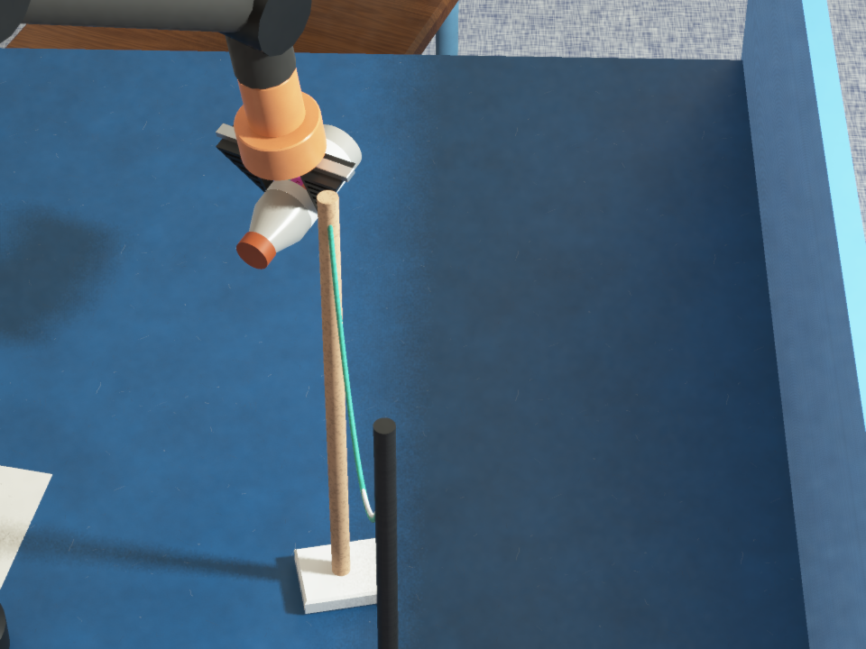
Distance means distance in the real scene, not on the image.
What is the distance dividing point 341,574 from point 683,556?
27.6cm

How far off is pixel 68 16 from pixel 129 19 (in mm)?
68

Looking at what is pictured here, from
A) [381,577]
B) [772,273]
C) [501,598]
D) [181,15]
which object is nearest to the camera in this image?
[381,577]

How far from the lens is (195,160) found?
230.9cm

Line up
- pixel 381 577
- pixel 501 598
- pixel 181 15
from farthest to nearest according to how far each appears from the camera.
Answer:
pixel 501 598 → pixel 181 15 → pixel 381 577

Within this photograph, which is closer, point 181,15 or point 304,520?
point 181,15

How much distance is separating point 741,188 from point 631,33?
4.390 feet

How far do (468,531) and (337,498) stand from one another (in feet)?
0.52

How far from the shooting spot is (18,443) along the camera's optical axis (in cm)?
203.9

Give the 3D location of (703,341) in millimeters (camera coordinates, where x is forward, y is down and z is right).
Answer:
(2130, 15, 237)

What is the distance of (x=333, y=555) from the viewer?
1.90 m

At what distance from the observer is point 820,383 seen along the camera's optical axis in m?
1.85

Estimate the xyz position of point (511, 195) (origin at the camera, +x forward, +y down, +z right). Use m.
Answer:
(2.274, -0.121, 0.074)

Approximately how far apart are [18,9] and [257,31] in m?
0.28

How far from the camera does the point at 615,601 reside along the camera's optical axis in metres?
1.91

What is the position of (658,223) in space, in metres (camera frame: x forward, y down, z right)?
(2.244, -0.093, 0.208)

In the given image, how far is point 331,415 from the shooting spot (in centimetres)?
178.9

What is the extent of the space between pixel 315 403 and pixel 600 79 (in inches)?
20.64

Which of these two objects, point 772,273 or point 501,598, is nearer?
point 501,598

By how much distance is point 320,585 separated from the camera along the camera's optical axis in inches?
75.04

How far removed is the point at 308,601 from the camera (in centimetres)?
189.5

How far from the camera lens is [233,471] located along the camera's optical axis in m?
2.02

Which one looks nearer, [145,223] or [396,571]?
[396,571]
